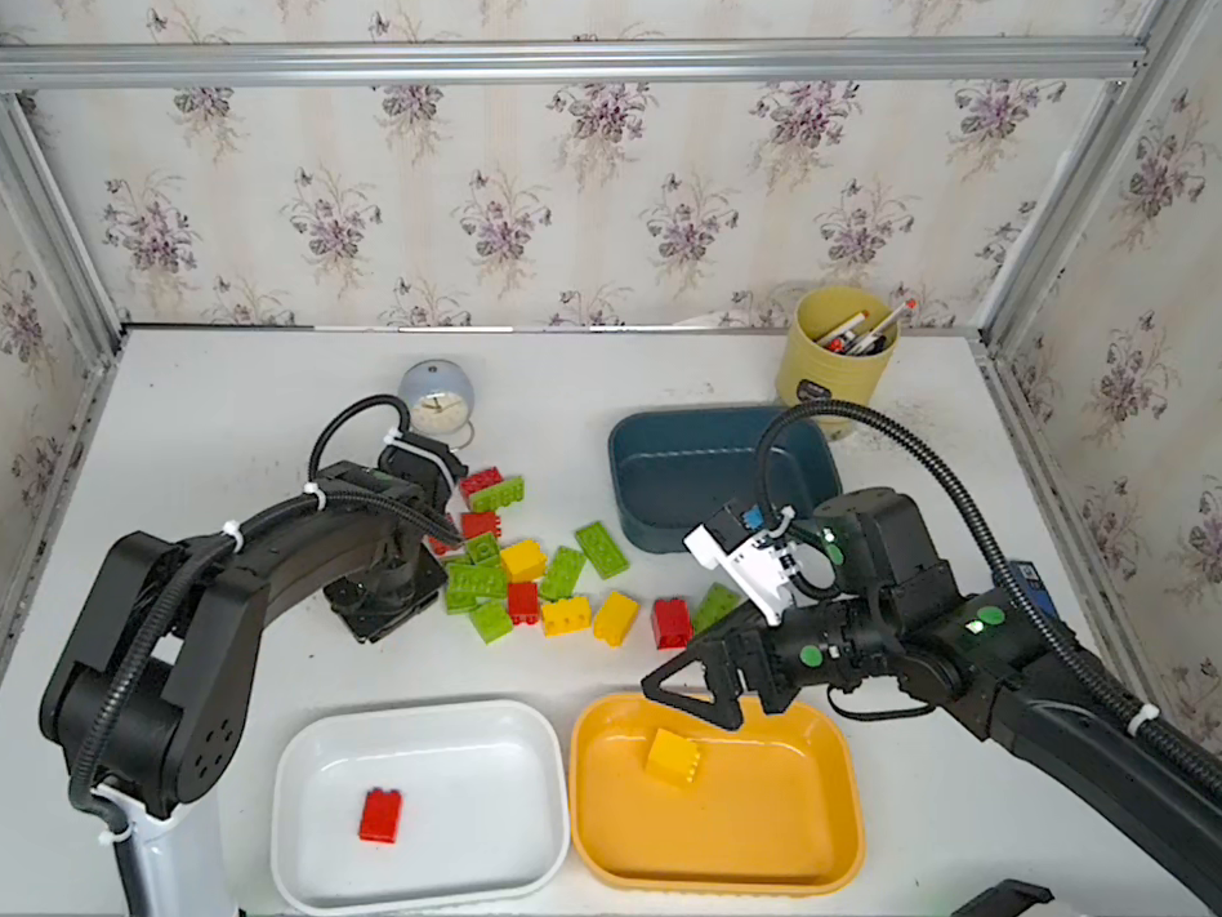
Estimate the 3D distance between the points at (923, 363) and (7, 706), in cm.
113.0
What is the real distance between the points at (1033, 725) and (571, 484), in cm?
60.2
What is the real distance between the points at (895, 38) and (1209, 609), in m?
0.67
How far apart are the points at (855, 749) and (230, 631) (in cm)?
63.7
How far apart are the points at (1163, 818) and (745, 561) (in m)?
0.29
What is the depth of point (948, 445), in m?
1.13
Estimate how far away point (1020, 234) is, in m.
1.19
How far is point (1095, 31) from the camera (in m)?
1.00
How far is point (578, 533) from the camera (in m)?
1.03
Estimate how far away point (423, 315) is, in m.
1.27
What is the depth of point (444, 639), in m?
0.97
